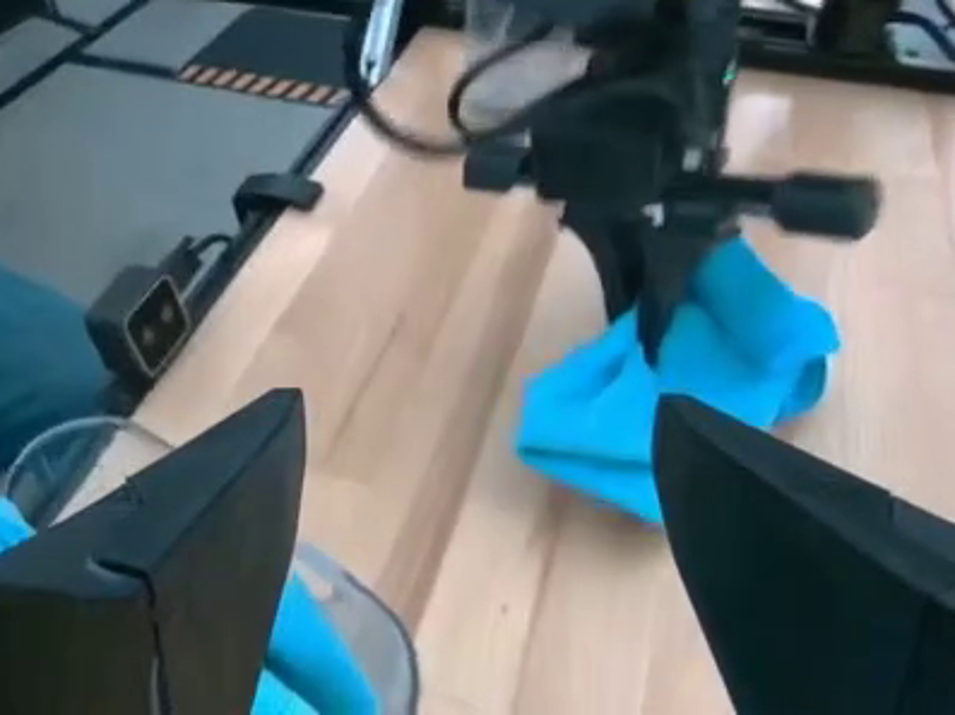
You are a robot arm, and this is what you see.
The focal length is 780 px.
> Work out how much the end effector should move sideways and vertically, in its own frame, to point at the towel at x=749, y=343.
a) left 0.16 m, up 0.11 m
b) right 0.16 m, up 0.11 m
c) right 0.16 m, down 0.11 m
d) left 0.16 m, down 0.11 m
c)
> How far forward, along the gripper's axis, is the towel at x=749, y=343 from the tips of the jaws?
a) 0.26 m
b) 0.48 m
a)
